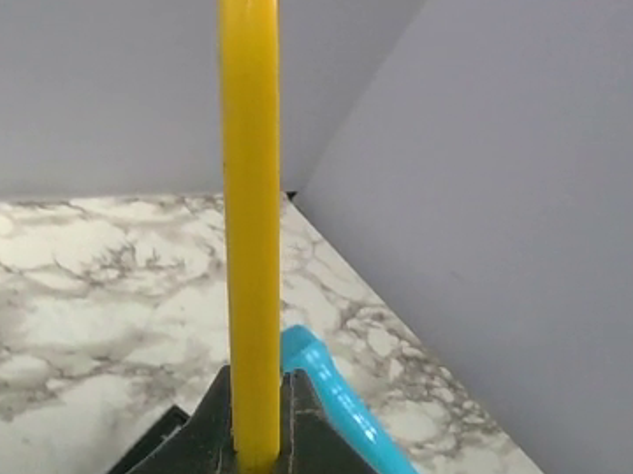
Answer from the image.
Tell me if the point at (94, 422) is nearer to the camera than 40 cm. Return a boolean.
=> false
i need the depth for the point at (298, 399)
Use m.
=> 0.119 m
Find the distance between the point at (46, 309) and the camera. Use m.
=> 0.567 m
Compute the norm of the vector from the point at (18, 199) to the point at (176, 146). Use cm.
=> 18.7 cm
